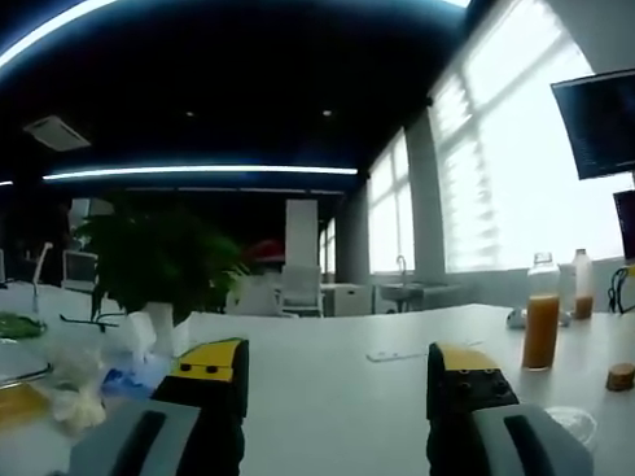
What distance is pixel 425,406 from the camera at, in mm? Approximately 302 millimeters.
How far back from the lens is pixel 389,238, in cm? Approximately 366.3 centimeters.
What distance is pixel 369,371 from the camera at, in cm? Approximately 47.1 centimeters.
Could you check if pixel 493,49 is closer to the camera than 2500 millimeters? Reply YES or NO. YES.
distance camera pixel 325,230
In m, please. Approximately 5.865 meters.
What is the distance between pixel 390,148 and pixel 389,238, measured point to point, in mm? Approximately 1256 millimeters.
